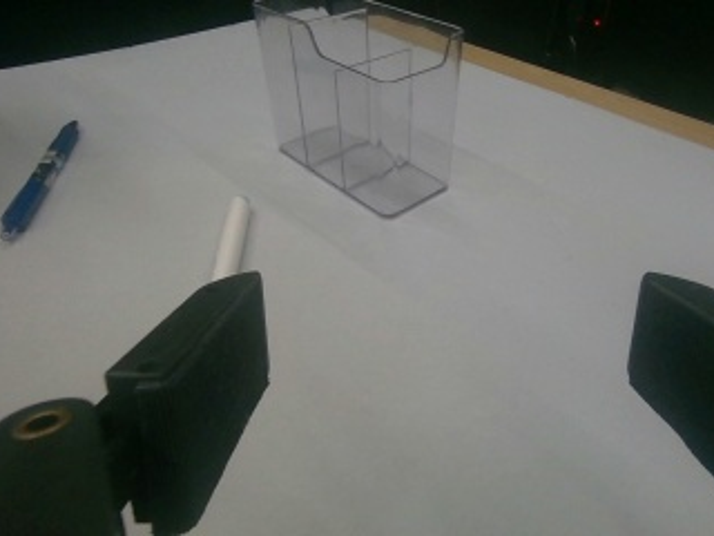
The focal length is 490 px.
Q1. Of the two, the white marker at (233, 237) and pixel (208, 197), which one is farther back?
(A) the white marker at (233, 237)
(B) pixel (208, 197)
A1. B

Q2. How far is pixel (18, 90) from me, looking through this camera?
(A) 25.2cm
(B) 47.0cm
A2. B

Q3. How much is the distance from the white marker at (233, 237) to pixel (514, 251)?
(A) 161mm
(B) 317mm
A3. A

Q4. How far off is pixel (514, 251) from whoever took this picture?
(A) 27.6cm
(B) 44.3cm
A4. A

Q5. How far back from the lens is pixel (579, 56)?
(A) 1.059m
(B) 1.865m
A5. B

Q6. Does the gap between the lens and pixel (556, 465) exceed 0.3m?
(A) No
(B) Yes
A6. A

